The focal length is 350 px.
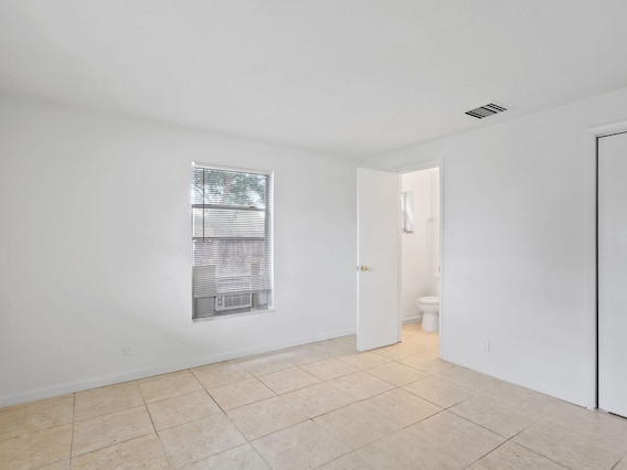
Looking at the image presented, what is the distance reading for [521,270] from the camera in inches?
123

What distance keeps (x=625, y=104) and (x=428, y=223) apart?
323cm

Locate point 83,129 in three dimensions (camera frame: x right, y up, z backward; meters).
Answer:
(-2.04, 0.94, -3.09)

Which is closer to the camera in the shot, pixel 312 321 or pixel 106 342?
pixel 106 342

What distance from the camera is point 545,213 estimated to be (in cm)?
296

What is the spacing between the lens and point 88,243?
3.11 m

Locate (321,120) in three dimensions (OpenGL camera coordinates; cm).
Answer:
(8, 110, -334)

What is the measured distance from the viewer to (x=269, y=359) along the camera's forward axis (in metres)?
3.84

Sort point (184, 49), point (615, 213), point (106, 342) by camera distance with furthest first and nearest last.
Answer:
point (106, 342)
point (615, 213)
point (184, 49)

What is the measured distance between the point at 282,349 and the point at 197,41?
3.31m

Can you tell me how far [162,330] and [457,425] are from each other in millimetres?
2737

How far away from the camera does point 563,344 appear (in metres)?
2.84

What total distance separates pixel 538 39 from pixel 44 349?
165 inches

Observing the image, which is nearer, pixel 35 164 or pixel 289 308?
pixel 35 164

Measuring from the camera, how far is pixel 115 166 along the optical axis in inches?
127

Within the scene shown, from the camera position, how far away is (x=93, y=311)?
10.2ft

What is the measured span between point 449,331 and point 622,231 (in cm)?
178

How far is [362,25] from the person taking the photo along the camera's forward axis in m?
1.84

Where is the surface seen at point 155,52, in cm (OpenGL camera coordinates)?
(-97, 112, -213)

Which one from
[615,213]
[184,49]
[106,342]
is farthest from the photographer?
[106,342]

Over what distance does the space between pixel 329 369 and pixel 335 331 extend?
113cm

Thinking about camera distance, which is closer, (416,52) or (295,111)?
(416,52)

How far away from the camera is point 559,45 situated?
1998mm
